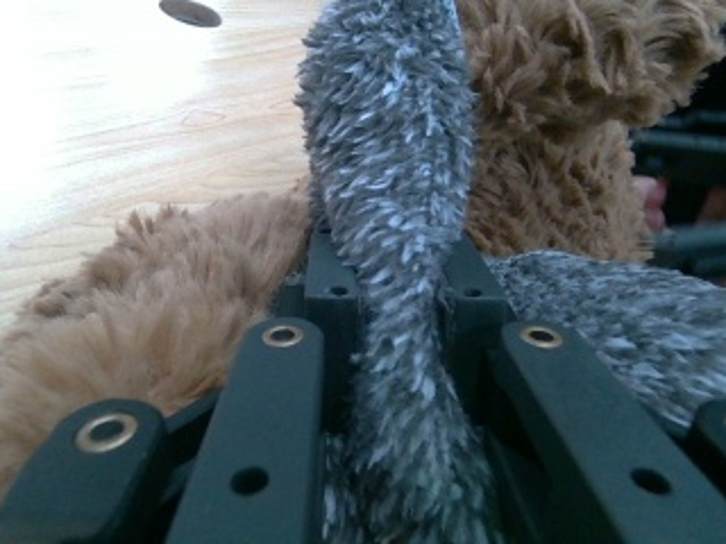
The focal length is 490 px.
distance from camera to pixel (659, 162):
23.5 centimeters
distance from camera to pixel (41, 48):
29.2 centimeters
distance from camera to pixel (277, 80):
36.9 centimeters
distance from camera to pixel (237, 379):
6.5 centimeters
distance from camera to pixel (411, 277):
8.9 centimeters
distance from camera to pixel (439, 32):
10.3 centimeters
